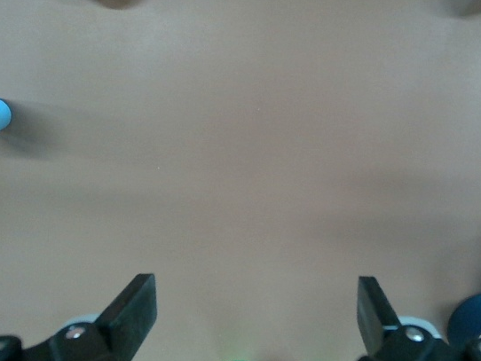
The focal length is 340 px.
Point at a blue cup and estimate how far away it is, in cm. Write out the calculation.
Position in the image: (3, 111)
Opposite edges: (3, 102), (3, 128)
Size in pixels = 128 − 102 = 26 px
Physical size ≈ 4.3 cm
Depth = focal length × physical size / size in pixels = 340 × 4.3 / 26 = 56.2 cm
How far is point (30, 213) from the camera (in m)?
0.62
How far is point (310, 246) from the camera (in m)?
0.64
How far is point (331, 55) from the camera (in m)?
0.56
